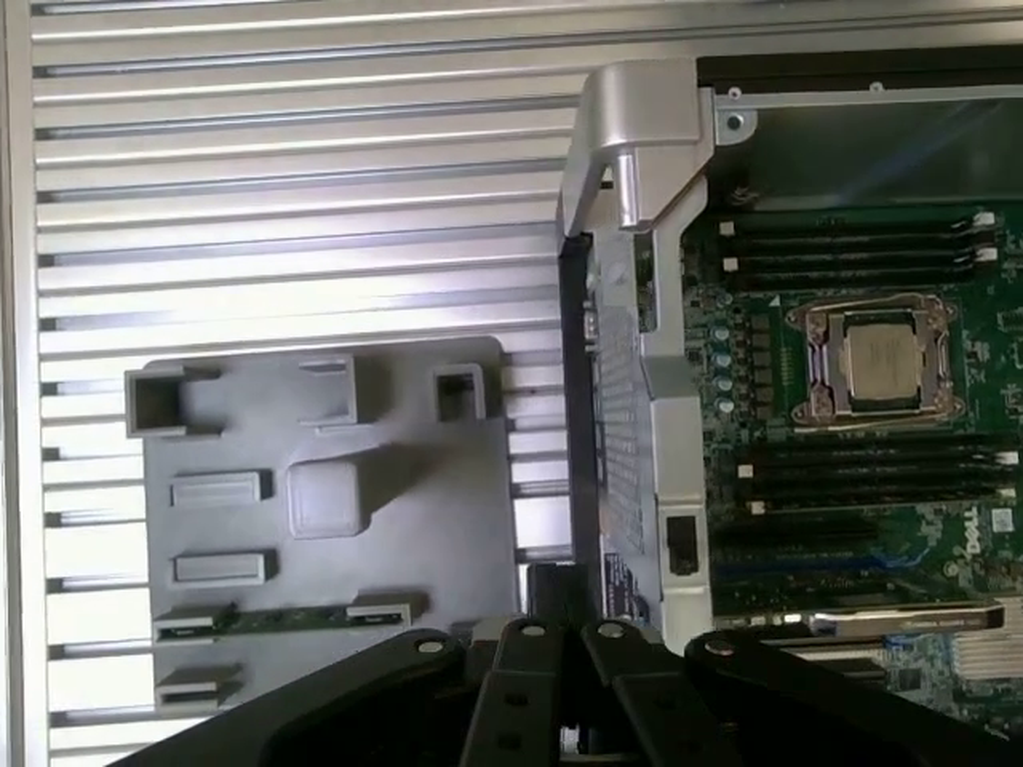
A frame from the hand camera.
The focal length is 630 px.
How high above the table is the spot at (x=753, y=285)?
around 0.016 meters
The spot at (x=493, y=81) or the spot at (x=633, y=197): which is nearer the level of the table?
the spot at (x=493, y=81)
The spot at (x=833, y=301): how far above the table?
around 0.016 meters
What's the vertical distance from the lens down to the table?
around 0.379 meters
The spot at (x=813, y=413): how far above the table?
around 0.017 meters
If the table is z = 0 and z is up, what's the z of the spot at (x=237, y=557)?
around 0.015 meters
